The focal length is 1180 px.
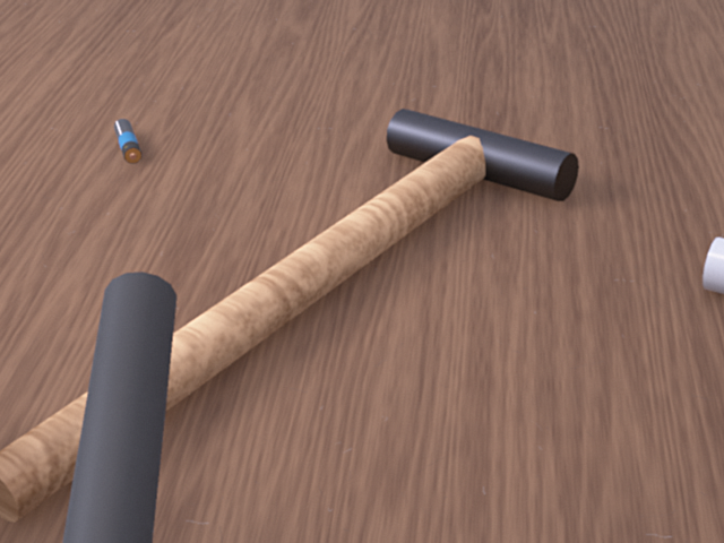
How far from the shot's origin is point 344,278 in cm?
56.3

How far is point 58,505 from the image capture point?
0.454 m

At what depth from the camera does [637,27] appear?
836 mm

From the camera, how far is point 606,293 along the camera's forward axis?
55.2cm

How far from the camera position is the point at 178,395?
48.9 cm

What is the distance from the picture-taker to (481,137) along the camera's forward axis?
25.28 inches

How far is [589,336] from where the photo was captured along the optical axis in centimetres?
52.4

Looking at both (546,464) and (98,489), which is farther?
(546,464)

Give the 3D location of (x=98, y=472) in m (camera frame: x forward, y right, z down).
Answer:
(0.299, -0.066, 0.050)

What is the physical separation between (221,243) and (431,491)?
21.7 cm

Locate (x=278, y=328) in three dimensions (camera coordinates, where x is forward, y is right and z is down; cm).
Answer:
(53.8, -3.8, 2.6)

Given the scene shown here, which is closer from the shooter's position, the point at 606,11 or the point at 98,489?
the point at 98,489

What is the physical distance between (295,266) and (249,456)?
0.105m

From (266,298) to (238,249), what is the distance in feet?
0.290

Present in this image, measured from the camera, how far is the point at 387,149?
0.694m

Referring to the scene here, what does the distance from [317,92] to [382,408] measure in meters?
0.333
